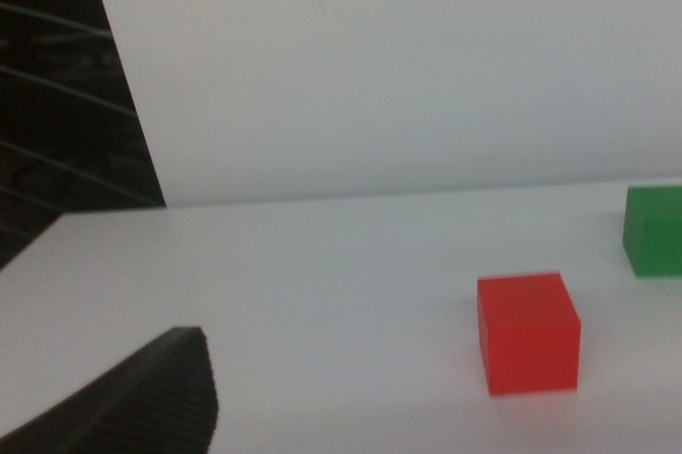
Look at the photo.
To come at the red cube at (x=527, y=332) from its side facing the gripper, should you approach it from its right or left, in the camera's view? left
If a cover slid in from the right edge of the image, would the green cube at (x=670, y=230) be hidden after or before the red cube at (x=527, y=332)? before
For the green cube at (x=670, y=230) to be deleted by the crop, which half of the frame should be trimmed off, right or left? right
